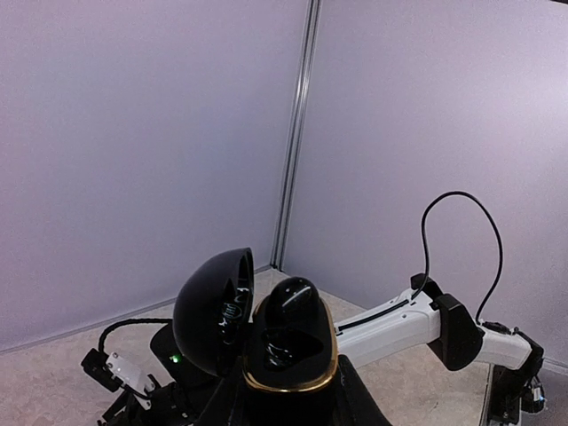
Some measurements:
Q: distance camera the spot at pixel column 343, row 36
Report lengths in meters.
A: 0.84
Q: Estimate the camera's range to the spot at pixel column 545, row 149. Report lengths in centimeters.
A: 56
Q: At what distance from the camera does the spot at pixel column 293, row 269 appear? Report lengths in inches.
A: 41
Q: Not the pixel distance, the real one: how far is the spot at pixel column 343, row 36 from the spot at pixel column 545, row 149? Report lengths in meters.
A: 0.65
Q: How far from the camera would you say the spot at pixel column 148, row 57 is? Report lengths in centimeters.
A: 54
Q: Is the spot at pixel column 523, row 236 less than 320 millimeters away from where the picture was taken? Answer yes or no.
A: no
